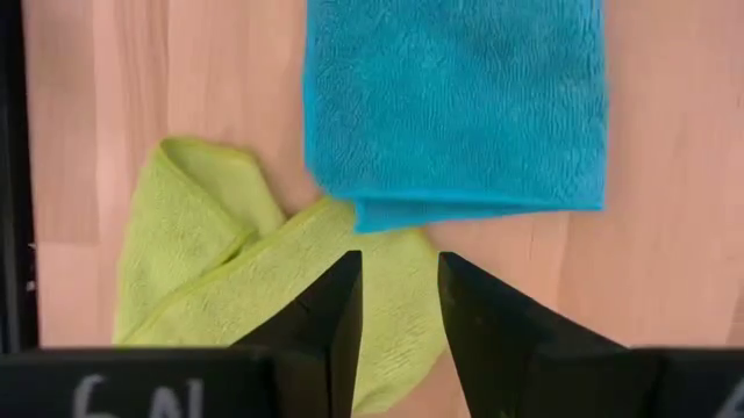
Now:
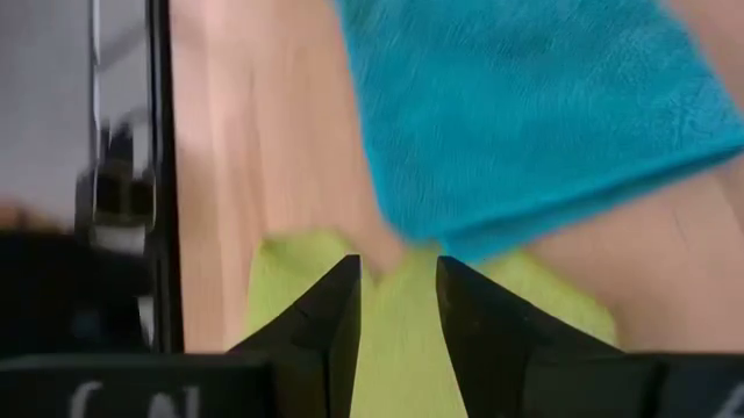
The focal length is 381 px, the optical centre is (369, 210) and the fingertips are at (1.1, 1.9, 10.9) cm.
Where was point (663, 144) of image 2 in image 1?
[553, 192]
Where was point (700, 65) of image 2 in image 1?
[602, 140]
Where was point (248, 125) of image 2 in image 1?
out of view
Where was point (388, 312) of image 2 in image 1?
[290, 251]
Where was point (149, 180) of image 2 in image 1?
out of view
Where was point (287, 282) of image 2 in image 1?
[188, 191]
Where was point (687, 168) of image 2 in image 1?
[556, 204]
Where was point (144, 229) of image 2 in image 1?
out of view
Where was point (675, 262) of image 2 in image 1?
[519, 267]
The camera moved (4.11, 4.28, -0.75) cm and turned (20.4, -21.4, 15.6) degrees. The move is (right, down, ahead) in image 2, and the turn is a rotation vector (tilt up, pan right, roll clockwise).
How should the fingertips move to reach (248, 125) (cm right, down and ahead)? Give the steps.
Same point in image 1: out of view, so can't triangulate
Depth ≈ 28.1 cm
Right of the camera = (x − centre x) × depth / focal length = (248 − 369) × 28.1 / 381 = -8.9 cm
Down from the camera = (y − centre y) × depth / focal length = (125 − 210) × 28.1 / 381 = -6.3 cm
From the fingertips = (right, down, depth) − fingertips = (-8.9, -6.3, 28.1) − (1.1, 1.9, 10.9) = (-10.0, -8.2, 17.2) cm
Would closing now pinch that exact spot? no
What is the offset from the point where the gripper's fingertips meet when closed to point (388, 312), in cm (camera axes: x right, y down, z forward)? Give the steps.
Same point in image 1: (290, 251)
Lens distortion: small
With the camera's turn undone = (290, 251) rotated by (-20.4, 21.4, -15.6) degrees = (469, 402)
Disparity in y = 402 − 312 = 90 px
Pixels from centre = 402 − 210 = 192 px
Depth = (focal length × move down − pixels from centre × move ahead) / disparity = (381 × 4.28 − 192 × (-0.75)) / 90 = (1630.68 − (-144)) / 90 = 1774.68 / 90 = 19.7 cm
Right of the camera = (x − centre x) × depth / focal length = (388 − 369) × 19.7 / 381 = 1.0 cm
Down from the camera = (y − centre y) × depth / focal length = (312 − 210) × 19.7 / 381 = 5.3 cm
From the fingertips = (right, down, depth) − fingertips = (1.0, 5.3, 19.7) − (1.1, 1.9, 10.9) = (-0.1, 3.4, 8.8) cm
Would closing now pinch that exact spot? no
